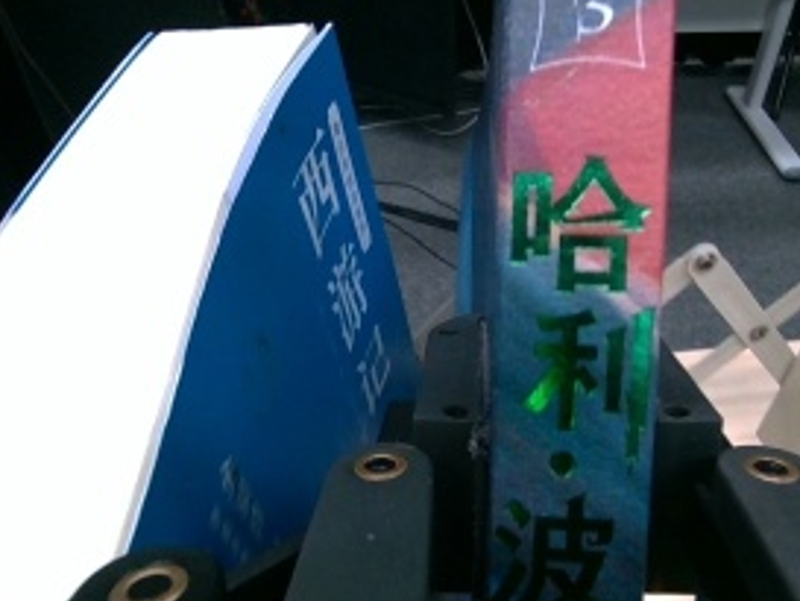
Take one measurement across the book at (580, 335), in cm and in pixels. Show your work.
Actual size ~ 1.8 cm
Edge pixels: (491, 330), (654, 340)
Apparent size = sqrt((654 - 491)**2 + (340 - 330)**2) = 163 px
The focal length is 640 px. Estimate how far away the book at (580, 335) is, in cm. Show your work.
Distance from the camera = focal length * actual size / apparent size = 640 * 1.8 / 163 = 7.1 cm
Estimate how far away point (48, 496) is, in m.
0.067
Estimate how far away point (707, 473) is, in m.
0.080
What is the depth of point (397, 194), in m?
1.651
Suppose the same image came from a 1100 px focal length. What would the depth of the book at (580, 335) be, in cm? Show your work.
Distance from the camera = focal length * actual size / apparent size = 1100 * 1.8 / 163 = 12.1 cm
